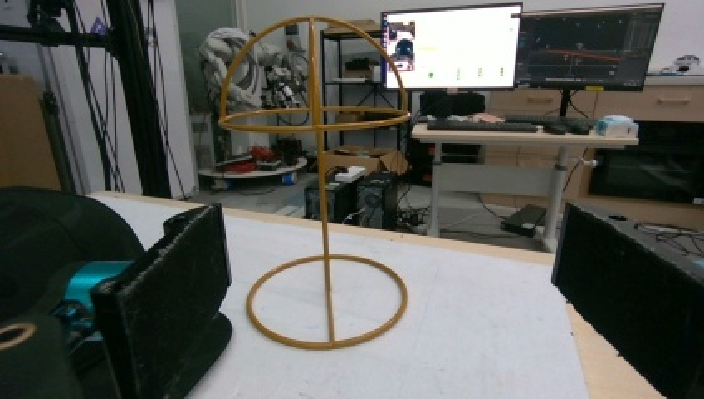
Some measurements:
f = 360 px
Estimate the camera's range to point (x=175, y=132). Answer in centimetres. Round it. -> 241 centimetres
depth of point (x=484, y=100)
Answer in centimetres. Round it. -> 234 centimetres
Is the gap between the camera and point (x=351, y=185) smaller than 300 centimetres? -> Yes
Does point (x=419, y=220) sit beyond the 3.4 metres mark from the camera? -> No
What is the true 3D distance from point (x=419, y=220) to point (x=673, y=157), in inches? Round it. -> 58 inches
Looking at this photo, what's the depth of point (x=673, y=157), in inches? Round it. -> 81 inches
